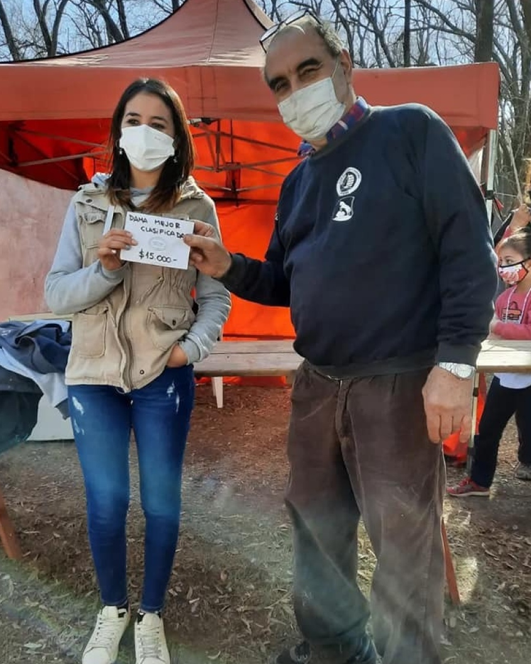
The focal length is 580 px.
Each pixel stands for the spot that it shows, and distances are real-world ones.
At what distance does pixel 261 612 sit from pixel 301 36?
2.13 meters

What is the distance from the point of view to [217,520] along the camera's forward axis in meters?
3.19

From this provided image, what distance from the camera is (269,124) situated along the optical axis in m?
5.27

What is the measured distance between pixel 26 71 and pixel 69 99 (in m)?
0.30

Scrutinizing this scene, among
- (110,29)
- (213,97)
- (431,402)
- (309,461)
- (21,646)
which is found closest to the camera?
(431,402)

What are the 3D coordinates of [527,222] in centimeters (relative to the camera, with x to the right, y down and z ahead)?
(169, -70, 372)

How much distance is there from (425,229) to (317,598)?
1.22m

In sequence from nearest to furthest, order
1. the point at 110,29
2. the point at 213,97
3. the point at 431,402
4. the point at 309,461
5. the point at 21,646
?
the point at 431,402, the point at 309,461, the point at 21,646, the point at 213,97, the point at 110,29

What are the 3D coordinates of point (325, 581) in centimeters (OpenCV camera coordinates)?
(20, 81, 186)

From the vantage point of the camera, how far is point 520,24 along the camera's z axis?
44.1 ft

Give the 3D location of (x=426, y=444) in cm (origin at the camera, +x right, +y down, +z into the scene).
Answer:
(44, 31, 157)

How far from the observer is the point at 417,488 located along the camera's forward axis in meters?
1.56

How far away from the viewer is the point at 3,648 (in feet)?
7.19

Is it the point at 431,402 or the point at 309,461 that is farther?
the point at 309,461

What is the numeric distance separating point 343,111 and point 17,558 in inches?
96.5

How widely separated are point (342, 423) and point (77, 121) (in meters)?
4.40

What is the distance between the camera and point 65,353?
2.43 m

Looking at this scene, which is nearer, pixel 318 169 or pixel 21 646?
pixel 318 169

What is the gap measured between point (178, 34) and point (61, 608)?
4.90 metres

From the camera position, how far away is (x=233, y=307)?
5.83 metres

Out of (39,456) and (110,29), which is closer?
(39,456)

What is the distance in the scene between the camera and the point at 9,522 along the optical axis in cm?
273

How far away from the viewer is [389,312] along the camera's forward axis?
152cm
